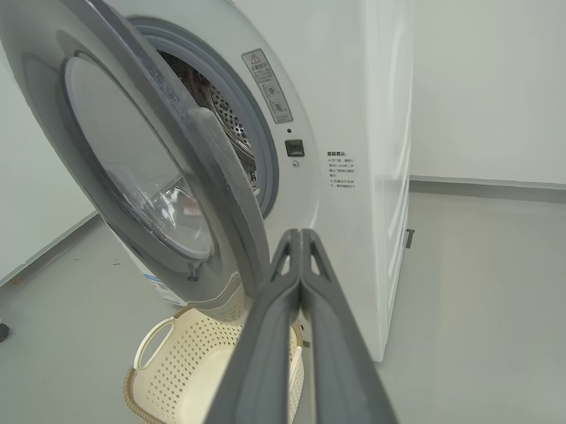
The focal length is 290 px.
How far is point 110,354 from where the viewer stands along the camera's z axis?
662mm

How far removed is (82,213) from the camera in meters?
1.07

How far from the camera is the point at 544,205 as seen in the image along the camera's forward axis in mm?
794

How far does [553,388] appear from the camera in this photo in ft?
1.39

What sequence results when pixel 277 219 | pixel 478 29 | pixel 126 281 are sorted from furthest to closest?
pixel 126 281
pixel 478 29
pixel 277 219

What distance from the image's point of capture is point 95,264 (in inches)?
39.15

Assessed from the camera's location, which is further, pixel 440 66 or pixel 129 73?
pixel 440 66

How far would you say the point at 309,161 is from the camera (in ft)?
1.14

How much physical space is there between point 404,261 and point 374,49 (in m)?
0.57

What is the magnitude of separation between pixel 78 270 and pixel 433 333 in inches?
43.43

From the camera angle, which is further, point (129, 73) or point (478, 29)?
point (478, 29)

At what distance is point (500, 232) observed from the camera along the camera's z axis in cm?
74.5

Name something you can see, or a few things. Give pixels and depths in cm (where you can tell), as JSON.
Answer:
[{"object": "grey ring", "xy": [266, 153]}, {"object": "basket", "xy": [189, 365], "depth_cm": 56.9}]

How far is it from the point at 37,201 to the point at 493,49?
134.9cm

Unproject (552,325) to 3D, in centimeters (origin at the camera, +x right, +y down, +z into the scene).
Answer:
(51.5, 21.7, 51.0)

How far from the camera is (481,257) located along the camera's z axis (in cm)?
68.8

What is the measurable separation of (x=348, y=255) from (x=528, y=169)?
0.68 meters

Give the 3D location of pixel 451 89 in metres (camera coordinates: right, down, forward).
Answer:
(0.414, -0.302, 0.718)
